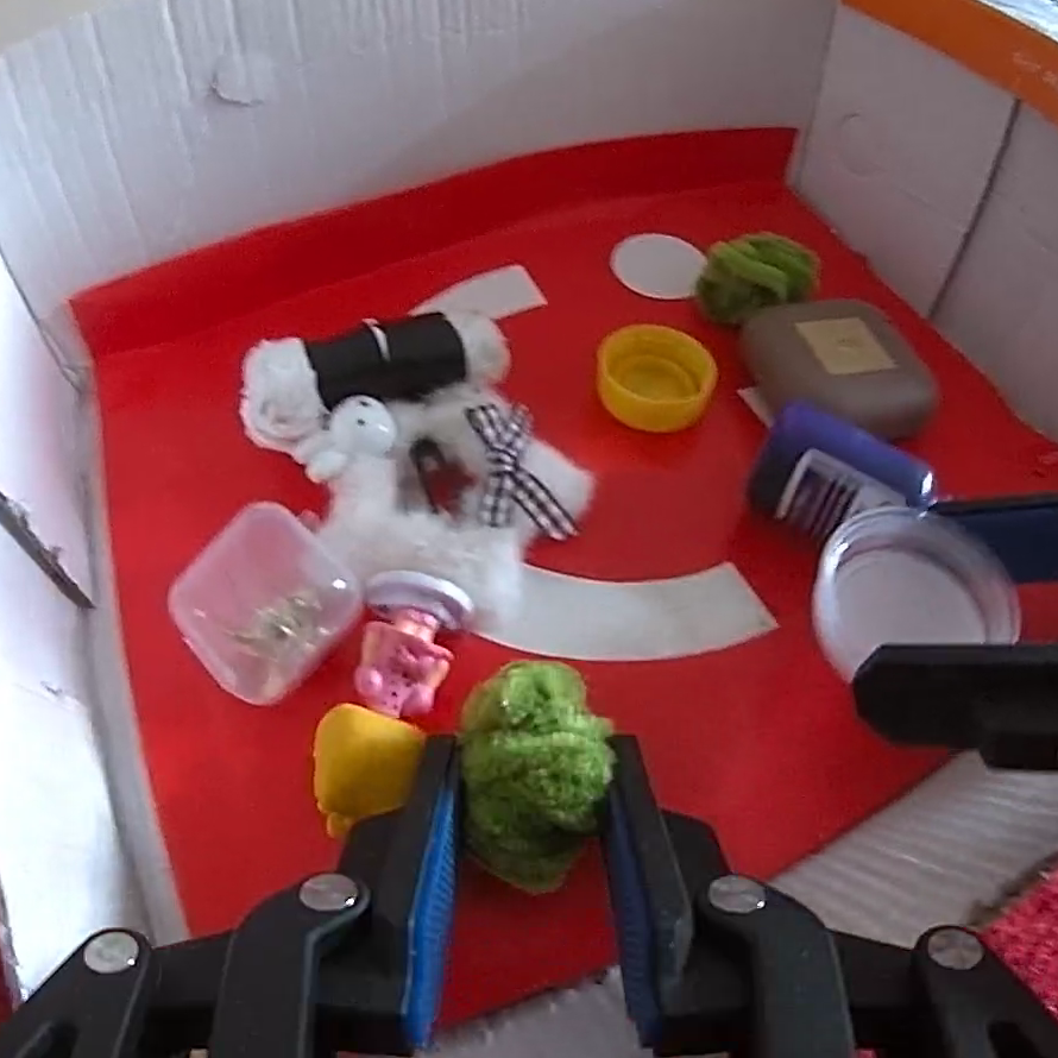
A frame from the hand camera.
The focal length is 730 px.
Width of the green pom-pom located at <539, 764> please.
Answer:
0.9 inches.
Where along the depth axis is the green pom-pom located at <539, 764>, counting from the camera?
Answer:
4.1 inches.
I want to know how far the yellow toy is from the camera.
Answer:
4.6 inches.
